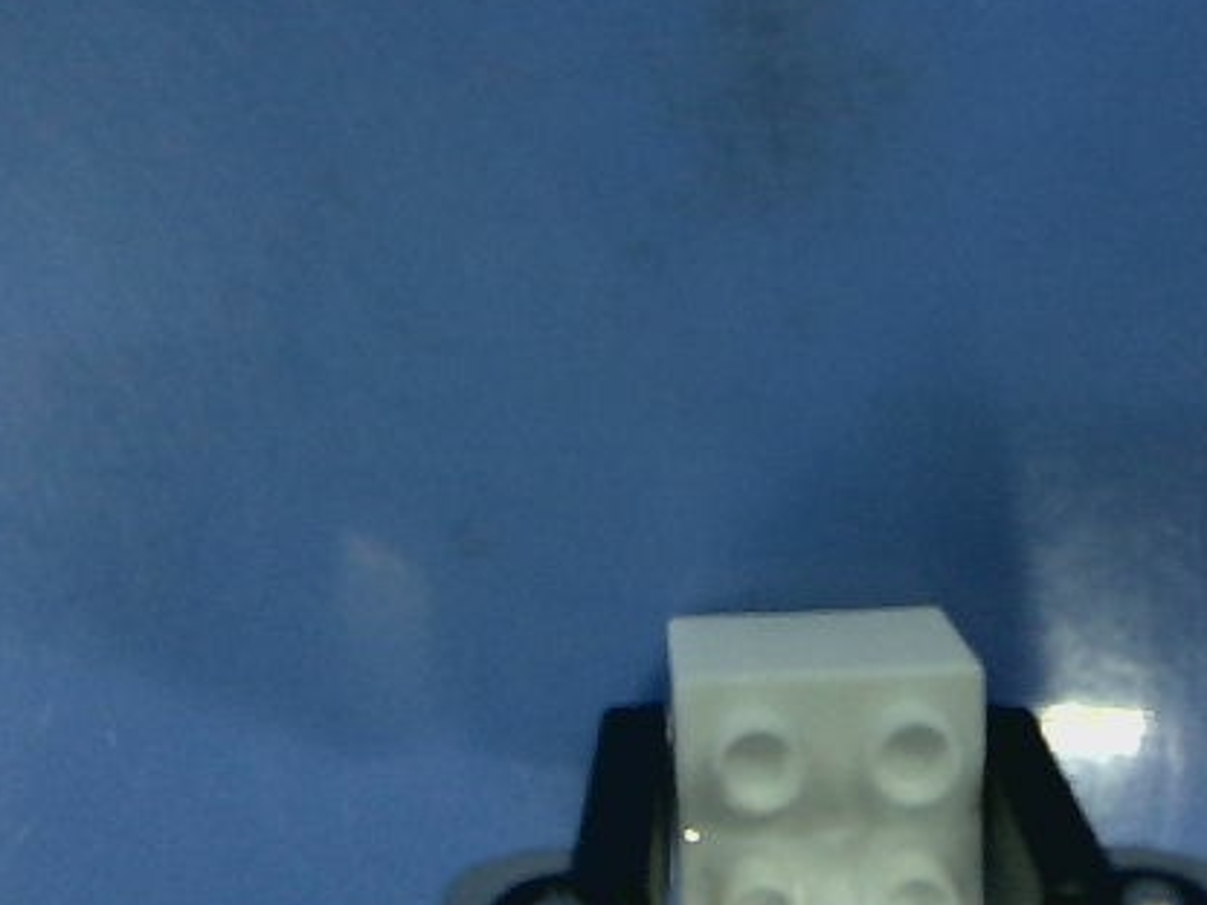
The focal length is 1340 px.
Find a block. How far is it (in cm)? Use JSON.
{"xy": [825, 723], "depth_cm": 13.7}
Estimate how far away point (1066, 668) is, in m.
0.155
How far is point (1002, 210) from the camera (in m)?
0.150
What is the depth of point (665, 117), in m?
0.147
